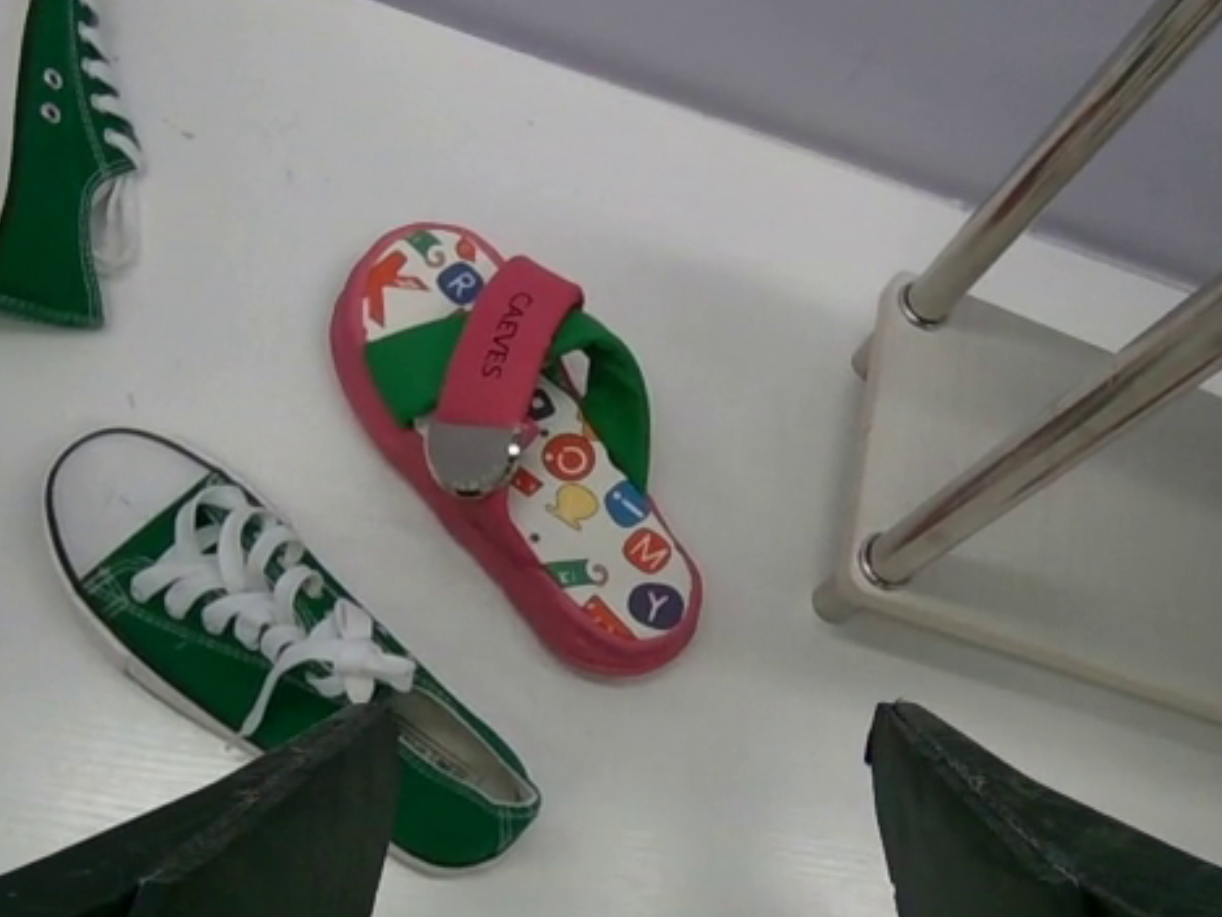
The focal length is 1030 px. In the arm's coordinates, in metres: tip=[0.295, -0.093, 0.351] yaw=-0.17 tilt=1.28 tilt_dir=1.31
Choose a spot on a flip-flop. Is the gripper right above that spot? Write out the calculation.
Flip-flop: at (500, 398)
Spot straight below the gripper: (431, 914)
Gap right in the picture ≈ 0.005 m
Gap up in the picture ≈ 0.215 m
Picture right, in the arm's axes = (cos(yaw), sin(yaw)) = (cos(-0.17), sin(-0.17)) = (0.986, -0.169)
Picture up, in the arm's axes = (-sin(yaw), cos(yaw)) = (0.169, 0.986)
Move = gap right × picture right + gap up × picture up = 0.005 × (0.986, -0.169) + 0.215 × (0.169, 0.986) = (0.041, 0.211) m
Goal = tip + move = (0.295, -0.093) + (0.041, 0.211) = (0.336, 0.118) m
Distance to move = √(0.041² + 0.211²) = 0.215 m
Lined up (within 0.02 m)? 0.215 ≥ 0.02, so no
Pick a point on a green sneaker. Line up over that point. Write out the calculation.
Green sneaker: at (199, 589)
Spot straight below the gripper: (431, 914)
Gap right in the picture ≈ -0.108 m
Gap up in the picture ≈ 0.119 m
Picture right, in the arm's axes = (cos(yaw), sin(yaw)) = (cos(-0.17), sin(-0.17)) = (0.986, -0.169)
Picture up, in the arm's axes = (-sin(yaw), cos(yaw)) = (0.169, 0.986)
Move = gap right × picture right + gap up × picture up = -0.108 × (0.986, -0.169) + 0.119 × (0.169, 0.986) = (-0.086, 0.136) m
Goal = tip + move = (0.295, -0.093) + (-0.086, 0.136) = (0.209, 0.043) m
Distance to move = √((-0.086)² + 0.136²) = 0.161 m
Lined up to begin with (within 0.02 m)? 0.161 ≥ 0.02, so no
